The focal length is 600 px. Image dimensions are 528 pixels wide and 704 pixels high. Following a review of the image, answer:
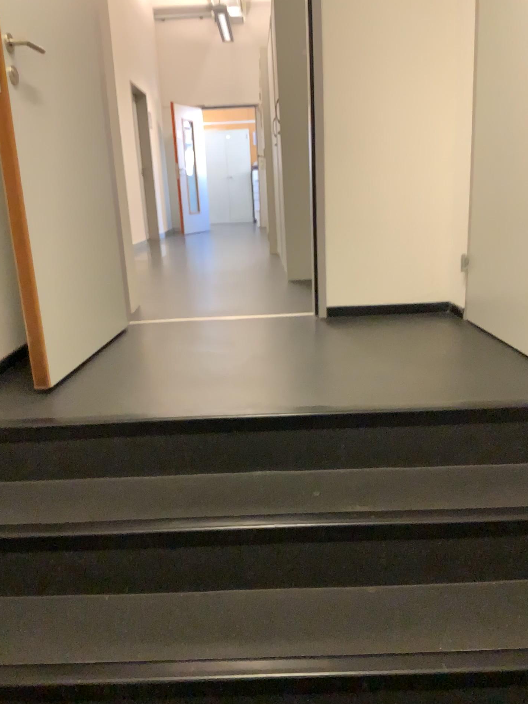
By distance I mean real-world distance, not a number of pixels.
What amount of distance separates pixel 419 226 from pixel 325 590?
181 centimetres

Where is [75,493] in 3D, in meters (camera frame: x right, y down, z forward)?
(-0.49, 0.37, 1.57)

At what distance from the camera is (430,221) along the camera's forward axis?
270 centimetres

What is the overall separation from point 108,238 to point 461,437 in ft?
5.43

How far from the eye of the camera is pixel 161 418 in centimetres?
164

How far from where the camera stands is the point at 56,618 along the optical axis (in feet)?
4.47

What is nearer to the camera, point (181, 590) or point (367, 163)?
point (181, 590)

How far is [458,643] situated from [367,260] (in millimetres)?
1826

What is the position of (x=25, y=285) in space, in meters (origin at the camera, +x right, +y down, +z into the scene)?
(-0.72, -0.20, 1.79)

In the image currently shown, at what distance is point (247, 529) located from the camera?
1402mm

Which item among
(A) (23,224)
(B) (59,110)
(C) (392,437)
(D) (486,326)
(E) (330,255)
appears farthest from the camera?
(E) (330,255)

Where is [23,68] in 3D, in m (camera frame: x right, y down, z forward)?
(-0.72, -0.84, 1.76)

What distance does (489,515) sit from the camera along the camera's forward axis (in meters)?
1.41

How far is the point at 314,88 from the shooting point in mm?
2486

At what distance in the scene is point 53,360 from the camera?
1931 mm

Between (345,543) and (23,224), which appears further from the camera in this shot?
(23,224)

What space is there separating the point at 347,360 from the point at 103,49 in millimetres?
1641

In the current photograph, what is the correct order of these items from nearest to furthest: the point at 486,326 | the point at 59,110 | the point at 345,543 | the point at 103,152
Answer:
the point at 345,543 → the point at 59,110 → the point at 486,326 → the point at 103,152

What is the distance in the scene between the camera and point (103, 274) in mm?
2448

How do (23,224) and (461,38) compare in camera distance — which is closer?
(23,224)

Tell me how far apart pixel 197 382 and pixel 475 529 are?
937 mm

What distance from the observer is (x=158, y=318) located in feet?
9.56

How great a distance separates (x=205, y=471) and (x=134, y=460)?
0.20 m
